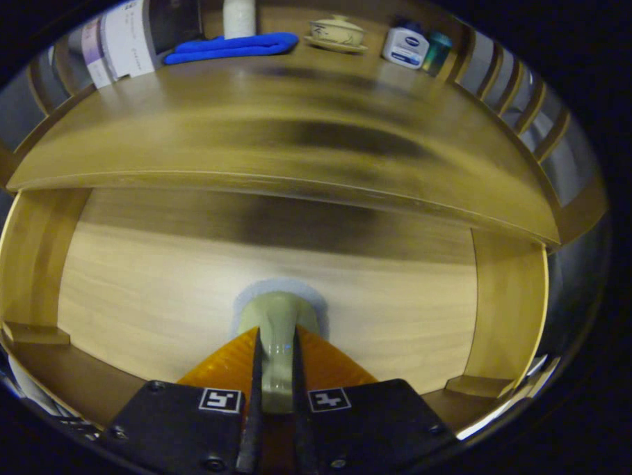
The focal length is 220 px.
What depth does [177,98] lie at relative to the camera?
0.323 ft

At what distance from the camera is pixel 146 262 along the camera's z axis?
0.571 ft

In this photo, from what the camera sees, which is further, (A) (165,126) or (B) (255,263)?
(B) (255,263)

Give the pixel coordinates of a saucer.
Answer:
(335, 48)

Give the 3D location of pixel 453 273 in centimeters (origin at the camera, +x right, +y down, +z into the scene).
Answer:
(17.0, 4.7, 23.1)

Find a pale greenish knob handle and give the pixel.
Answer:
[277,322]

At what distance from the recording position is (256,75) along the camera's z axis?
0.396 ft

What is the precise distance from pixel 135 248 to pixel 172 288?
69 millimetres

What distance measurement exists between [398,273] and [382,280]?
0.83 inches

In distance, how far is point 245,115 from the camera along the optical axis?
3.78 inches

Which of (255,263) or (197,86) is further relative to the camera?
(255,263)

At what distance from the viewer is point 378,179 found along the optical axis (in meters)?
0.093

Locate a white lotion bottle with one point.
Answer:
[406,47]

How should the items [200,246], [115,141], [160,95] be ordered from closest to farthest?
[115,141] < [160,95] < [200,246]

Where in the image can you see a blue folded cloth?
(232,47)

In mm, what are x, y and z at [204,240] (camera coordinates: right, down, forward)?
(-106, 3, 197)

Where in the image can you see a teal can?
[436, 52]

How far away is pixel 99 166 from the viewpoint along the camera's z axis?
2.79 inches

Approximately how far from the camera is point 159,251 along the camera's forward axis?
18.2 centimetres

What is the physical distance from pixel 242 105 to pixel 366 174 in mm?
82

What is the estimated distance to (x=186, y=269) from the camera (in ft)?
0.594

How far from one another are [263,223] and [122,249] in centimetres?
16.3
